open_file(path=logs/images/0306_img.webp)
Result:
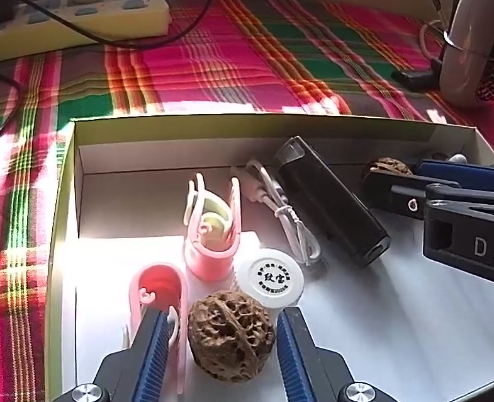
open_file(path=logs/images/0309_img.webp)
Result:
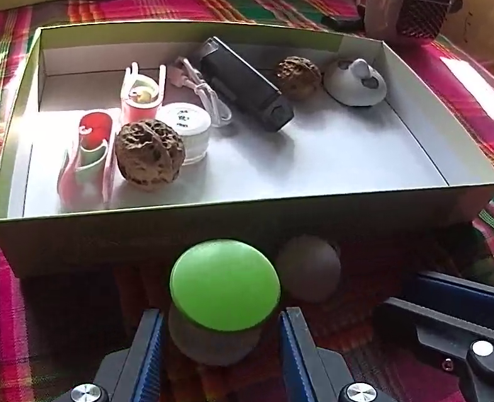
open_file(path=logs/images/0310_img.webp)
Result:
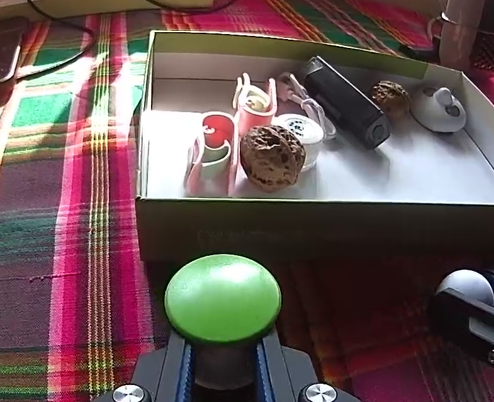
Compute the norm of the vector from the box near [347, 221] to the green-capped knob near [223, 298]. roughly 6.2 centimetres
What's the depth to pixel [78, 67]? roughly 25.2 centimetres
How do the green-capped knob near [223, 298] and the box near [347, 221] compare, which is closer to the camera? the green-capped knob
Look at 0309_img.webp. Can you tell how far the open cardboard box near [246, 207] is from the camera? roughly 13.1 centimetres
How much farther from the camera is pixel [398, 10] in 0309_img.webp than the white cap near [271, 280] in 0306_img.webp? 18.2 centimetres
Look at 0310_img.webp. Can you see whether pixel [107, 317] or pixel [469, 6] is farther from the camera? pixel [469, 6]
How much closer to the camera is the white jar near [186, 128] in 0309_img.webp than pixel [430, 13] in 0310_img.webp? 39.1 centimetres
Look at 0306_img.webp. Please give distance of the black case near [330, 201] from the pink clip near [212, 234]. roughly 5.4 centimetres
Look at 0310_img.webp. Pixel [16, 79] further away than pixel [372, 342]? yes
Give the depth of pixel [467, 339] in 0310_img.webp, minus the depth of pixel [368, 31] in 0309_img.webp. -24.5 centimetres
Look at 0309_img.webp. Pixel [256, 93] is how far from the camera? roughly 19.8 centimetres
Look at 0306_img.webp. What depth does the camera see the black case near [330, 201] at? roughly 16.9 centimetres
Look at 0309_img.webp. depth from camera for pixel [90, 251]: roughly 12.7 centimetres
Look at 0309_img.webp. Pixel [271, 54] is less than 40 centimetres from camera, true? yes
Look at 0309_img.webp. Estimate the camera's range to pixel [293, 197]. roughly 13.5 centimetres
